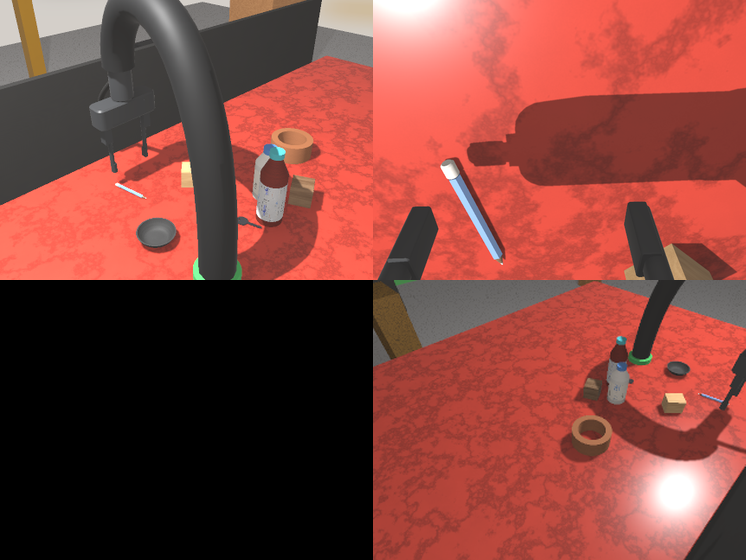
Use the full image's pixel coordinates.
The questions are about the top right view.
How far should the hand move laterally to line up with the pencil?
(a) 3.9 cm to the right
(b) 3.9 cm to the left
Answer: (b)
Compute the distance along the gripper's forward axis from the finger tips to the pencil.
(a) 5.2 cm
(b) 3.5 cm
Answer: (b)
